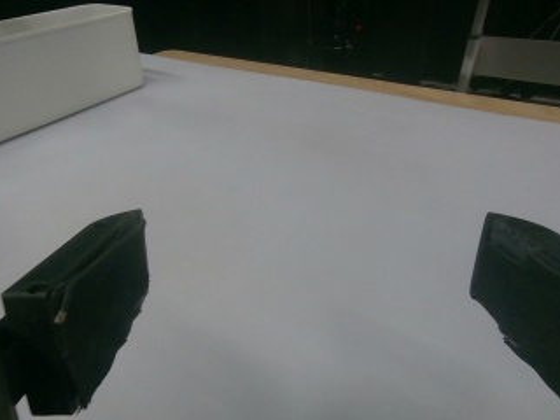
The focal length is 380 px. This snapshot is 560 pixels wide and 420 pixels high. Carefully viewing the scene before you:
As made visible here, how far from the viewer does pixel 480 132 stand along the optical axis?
1.197 ft

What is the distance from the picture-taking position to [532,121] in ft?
1.24

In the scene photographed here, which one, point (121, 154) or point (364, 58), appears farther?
point (364, 58)

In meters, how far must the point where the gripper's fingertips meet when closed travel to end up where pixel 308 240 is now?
0.14

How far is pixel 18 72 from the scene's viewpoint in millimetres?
372

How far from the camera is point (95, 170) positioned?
33.6 centimetres

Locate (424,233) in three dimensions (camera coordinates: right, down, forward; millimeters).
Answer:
(95, 16, 254)

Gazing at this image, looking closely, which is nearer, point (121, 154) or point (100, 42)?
point (121, 154)

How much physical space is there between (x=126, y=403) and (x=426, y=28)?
195.1 cm

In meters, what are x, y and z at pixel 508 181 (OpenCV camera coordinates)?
(0.177, -0.023, 0.299)

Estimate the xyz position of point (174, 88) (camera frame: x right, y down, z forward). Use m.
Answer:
(-0.140, -0.161, 0.499)

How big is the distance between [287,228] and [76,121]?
308mm

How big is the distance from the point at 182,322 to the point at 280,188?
137mm

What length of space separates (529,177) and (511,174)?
1.2 cm

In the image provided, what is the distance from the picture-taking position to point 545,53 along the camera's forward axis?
1.47 metres

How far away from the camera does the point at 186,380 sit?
178mm

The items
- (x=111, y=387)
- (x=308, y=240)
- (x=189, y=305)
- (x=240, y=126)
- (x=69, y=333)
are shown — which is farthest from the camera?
(x=240, y=126)

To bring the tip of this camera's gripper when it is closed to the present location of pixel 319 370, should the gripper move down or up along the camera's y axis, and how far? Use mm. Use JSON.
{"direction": "down", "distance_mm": 70}

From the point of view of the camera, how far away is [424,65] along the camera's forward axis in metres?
1.82

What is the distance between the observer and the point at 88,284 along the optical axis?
0.07 m

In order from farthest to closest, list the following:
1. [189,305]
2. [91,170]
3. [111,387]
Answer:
1. [91,170]
2. [189,305]
3. [111,387]

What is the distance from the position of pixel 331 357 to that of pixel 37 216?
9.58 inches

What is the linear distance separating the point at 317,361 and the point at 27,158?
13.32 inches

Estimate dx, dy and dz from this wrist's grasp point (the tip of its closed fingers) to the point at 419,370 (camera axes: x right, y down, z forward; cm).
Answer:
(5.9, 6.8, 6.6)

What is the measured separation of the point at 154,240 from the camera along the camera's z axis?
258mm

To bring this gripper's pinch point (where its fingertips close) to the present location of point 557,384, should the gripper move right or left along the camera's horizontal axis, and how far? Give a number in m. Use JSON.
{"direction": "right", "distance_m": 0.044}
